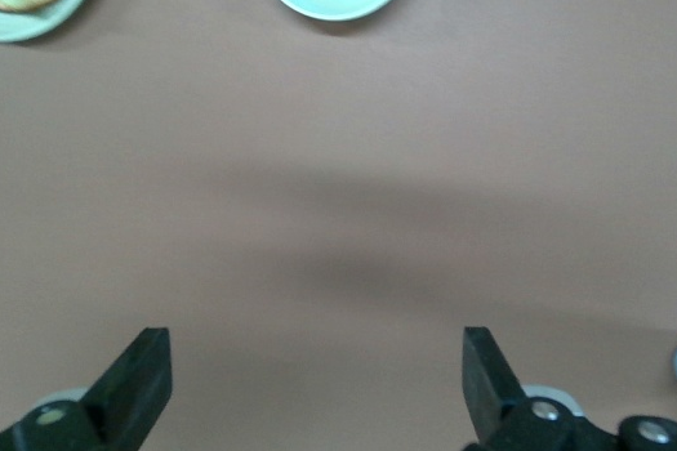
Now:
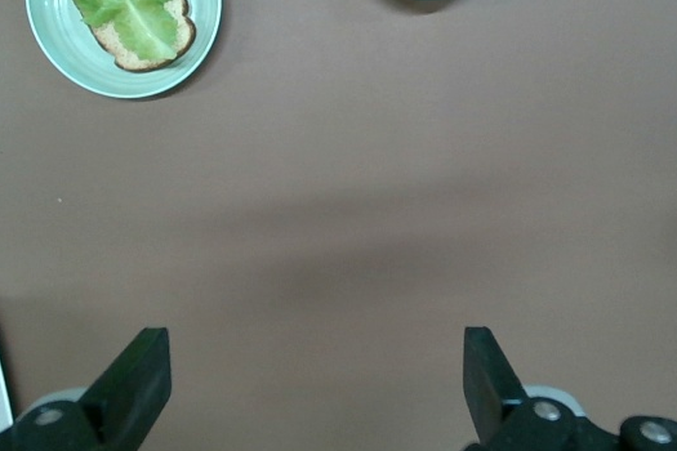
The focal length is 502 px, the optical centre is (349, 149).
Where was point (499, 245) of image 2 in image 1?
[342, 311]
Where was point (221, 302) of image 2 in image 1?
[31, 282]
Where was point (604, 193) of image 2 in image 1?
[473, 289]
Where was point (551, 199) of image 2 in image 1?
[412, 278]
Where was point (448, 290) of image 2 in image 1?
[274, 343]
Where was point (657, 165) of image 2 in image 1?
[541, 276]
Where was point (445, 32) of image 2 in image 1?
[342, 61]
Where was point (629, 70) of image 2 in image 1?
[539, 161]
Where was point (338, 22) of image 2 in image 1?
[227, 17]
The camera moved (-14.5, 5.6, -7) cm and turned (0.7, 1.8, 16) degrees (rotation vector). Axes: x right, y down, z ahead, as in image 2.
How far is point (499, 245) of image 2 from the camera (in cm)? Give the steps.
Match in image 1: (342, 311)
Lens distortion: small
With the camera's turn undone = (342, 311) rotated by (-0.7, -1.8, -16) degrees = (372, 315)
Shift in x = 372 − 499 = -127 px
Pixels from centre = 372 − 349 = 23 px
Depth = (focal length × move right − pixels from centre × move ahead) ÷ shift = (502 × (-14.5) − 23 × (-7)) ÷ (-127) = (-7279 − (-161)) ÷ (-127) = -7118 ÷ (-127) = 56.0 cm
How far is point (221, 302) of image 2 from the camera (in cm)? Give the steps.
Match in image 1: (31, 282)
Lens distortion: small
With the camera's turn undone = (31, 282) rotated by (-0.7, -1.8, -16) degrees = (59, 378)
Shift in x = 59 − 221 = -162 px
Pixels from centre = 59 − 349 = -290 px
Depth = (focal length × move right − pixels from centre × move ahead) ÷ shift = (502 × (-14.5) − (-290) × (-7)) ÷ (-162) = (-7279 − 2030) ÷ (-162) = -9309 ÷ (-162) = 57.5 cm
